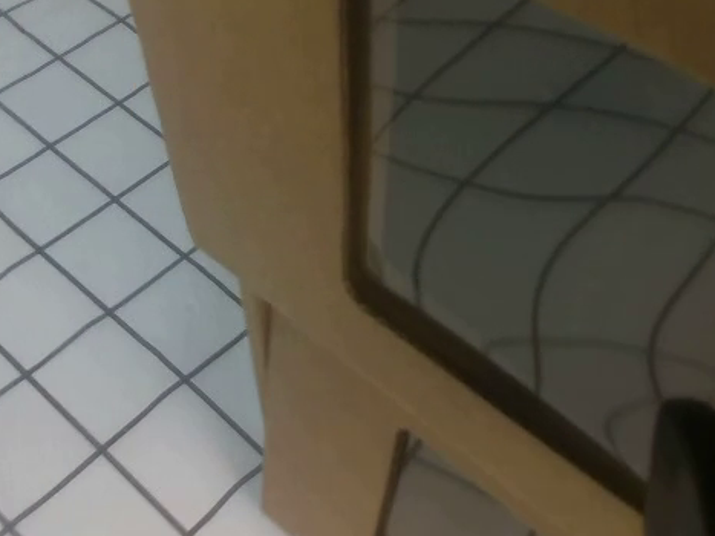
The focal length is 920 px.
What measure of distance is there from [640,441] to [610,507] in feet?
0.061

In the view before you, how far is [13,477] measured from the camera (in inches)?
13.76

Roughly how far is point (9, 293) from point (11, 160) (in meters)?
0.083

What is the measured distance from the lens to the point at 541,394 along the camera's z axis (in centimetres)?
17.8

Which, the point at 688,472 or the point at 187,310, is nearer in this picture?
the point at 688,472

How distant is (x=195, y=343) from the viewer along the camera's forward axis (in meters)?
0.385

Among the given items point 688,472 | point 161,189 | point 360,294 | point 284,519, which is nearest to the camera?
point 688,472

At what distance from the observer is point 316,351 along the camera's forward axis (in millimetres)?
231

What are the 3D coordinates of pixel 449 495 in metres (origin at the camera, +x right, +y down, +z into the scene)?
(0.024, 0.059, 0.236)

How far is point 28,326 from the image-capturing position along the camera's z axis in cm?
39.3

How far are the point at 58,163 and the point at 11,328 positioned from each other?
0.319 ft

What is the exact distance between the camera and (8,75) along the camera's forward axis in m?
0.494

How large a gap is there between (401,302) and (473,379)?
2.2 cm

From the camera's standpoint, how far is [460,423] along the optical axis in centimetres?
19.4

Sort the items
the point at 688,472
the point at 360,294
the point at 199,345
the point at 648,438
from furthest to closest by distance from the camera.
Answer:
the point at 199,345 → the point at 360,294 → the point at 648,438 → the point at 688,472

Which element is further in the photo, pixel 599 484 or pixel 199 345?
pixel 199 345

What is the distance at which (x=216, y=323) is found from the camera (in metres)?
0.391

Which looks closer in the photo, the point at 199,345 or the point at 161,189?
the point at 199,345

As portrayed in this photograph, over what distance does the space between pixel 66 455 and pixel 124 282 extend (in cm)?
8.4

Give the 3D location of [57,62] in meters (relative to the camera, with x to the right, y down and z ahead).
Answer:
(-0.159, -0.110, 0.500)

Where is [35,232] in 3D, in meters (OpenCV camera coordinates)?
(-0.146, -0.016, 0.425)

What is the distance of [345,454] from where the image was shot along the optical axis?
0.256 meters

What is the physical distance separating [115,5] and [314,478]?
0.348 m
